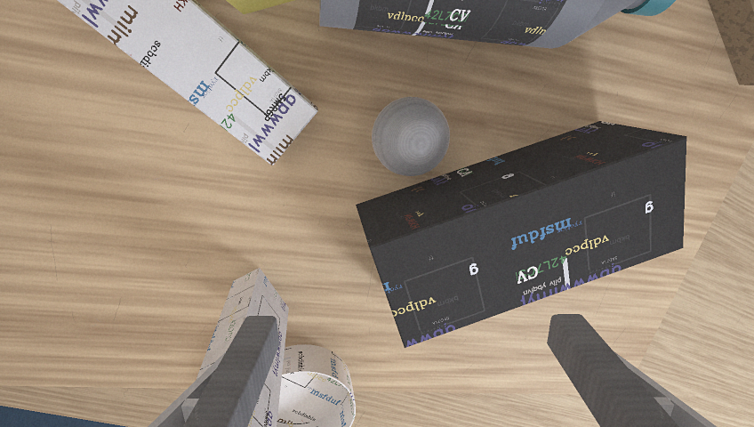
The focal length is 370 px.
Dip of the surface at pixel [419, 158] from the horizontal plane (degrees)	22
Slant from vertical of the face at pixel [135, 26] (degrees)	90
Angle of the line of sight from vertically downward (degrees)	23
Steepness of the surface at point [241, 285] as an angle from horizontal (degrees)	90
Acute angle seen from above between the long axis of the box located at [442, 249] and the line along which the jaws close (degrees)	16
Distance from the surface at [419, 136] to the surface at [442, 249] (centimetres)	5.7
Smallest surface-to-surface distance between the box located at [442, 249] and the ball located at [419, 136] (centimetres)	1.3
